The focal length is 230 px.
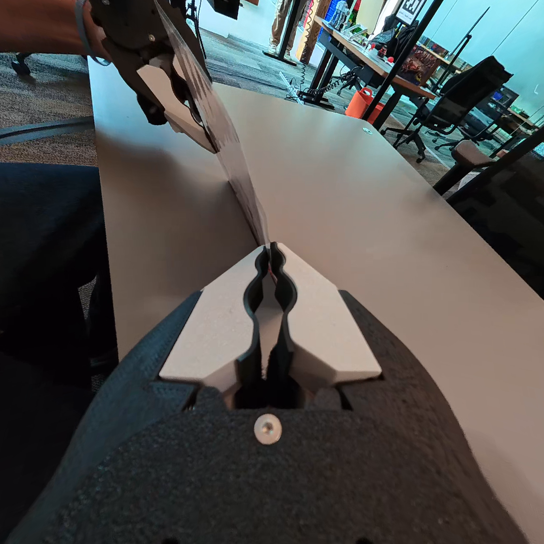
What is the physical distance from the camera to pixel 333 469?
1.72 inches

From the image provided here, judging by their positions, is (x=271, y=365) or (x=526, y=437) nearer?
(x=271, y=365)

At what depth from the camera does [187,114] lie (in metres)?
0.257

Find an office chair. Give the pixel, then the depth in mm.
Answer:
(459,103), 2549 mm

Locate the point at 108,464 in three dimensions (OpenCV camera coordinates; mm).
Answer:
(-32, 38, 45)

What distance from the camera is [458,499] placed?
0.132 ft

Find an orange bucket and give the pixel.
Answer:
[363, 104]

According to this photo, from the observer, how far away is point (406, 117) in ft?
13.834

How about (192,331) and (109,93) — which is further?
(109,93)

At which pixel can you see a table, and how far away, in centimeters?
[164,238], 25.0 centimeters

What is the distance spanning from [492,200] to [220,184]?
92.4 cm

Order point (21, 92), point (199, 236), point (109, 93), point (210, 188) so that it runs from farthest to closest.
point (21, 92), point (109, 93), point (210, 188), point (199, 236)

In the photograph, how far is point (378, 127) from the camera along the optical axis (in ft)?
7.275

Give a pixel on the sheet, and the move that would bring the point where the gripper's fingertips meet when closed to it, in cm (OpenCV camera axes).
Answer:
(235, 159), offset (-2.4, -6.1, 0.2)

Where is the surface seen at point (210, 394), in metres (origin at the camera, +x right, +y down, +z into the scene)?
(-0.016, 0.032, 0.059)

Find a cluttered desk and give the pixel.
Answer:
(379, 67)

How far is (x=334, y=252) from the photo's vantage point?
0.337m

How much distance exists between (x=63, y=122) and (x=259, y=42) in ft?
11.495

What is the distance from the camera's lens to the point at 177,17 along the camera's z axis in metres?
0.238

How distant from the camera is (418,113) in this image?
2.681 m

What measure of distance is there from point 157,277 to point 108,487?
0.203 meters

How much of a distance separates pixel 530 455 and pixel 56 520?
1.418ft
